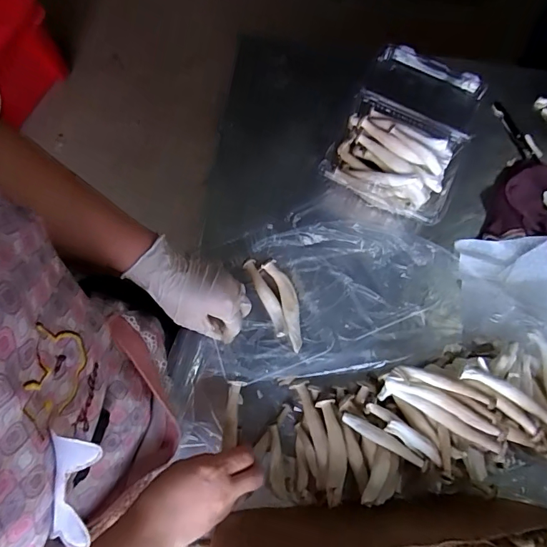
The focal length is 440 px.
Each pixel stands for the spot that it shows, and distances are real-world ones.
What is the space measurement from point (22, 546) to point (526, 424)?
0.43 meters

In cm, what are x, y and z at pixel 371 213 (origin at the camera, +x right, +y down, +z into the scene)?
(13.1, -8.0, 58.5)

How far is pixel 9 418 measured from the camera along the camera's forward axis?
0.22 metres

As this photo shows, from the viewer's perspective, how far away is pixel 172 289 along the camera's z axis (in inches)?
17.41

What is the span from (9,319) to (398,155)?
0.47m

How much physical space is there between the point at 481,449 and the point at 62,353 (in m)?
0.42

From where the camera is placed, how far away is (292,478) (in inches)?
19.51

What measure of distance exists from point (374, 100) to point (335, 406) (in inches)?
15.29

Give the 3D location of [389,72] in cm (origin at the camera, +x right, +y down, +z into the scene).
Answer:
(17.0, -29.3, 63.9)

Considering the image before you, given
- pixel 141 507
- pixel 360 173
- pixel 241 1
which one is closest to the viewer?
pixel 141 507

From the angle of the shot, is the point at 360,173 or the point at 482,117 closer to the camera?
the point at 360,173

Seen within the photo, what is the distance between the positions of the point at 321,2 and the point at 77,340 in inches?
64.83

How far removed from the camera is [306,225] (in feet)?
1.82

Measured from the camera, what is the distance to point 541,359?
1.624ft

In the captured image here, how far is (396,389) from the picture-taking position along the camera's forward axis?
47.3cm

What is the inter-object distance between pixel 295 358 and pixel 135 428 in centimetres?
20.3

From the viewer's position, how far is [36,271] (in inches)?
10.63

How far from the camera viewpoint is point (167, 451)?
440 mm

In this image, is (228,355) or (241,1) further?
(241,1)

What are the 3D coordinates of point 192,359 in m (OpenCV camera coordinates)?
(-0.097, 0.103, 0.521)

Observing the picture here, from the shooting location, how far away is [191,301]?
45.0cm

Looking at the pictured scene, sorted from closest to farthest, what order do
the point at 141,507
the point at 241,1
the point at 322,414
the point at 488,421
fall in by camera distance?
the point at 141,507, the point at 488,421, the point at 322,414, the point at 241,1

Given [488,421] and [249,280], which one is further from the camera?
[249,280]
